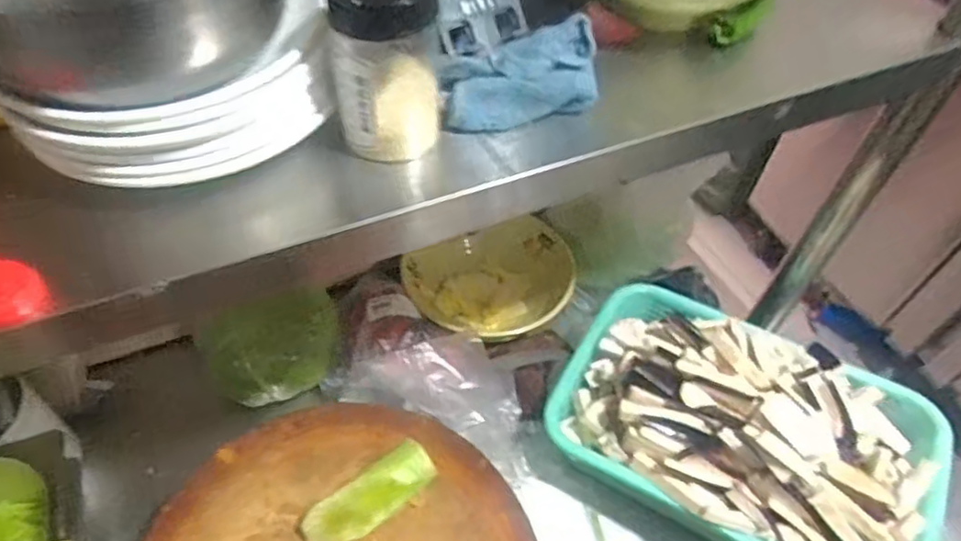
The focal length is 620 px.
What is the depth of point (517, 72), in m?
0.404
